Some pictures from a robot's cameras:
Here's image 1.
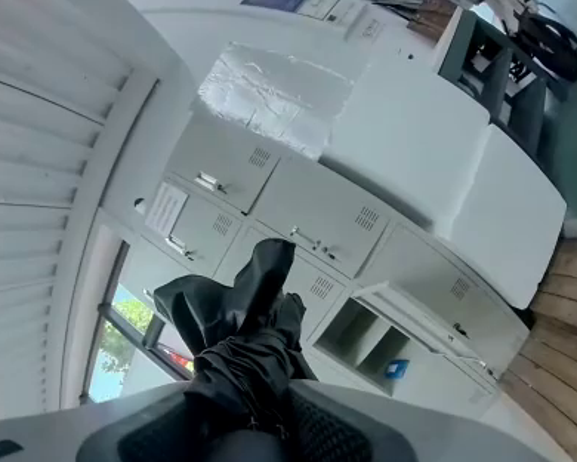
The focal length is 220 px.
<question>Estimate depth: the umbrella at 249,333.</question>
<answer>10.5 cm</answer>
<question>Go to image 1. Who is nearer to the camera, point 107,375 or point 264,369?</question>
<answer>point 264,369</answer>
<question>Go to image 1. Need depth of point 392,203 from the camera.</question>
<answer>88.5 cm</answer>
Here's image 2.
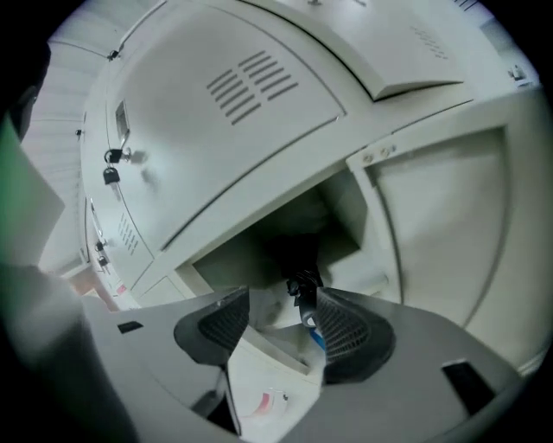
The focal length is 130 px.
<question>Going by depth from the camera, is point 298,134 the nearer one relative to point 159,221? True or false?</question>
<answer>true</answer>
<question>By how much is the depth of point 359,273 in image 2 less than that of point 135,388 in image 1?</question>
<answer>149.4 cm</answer>
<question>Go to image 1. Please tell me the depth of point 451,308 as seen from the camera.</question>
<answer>81.7 cm</answer>
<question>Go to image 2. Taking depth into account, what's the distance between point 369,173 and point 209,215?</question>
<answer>18.2 cm</answer>
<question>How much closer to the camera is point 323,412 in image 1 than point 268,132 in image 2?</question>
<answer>4.7 cm</answer>
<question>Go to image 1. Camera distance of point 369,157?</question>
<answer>85.0 cm</answer>
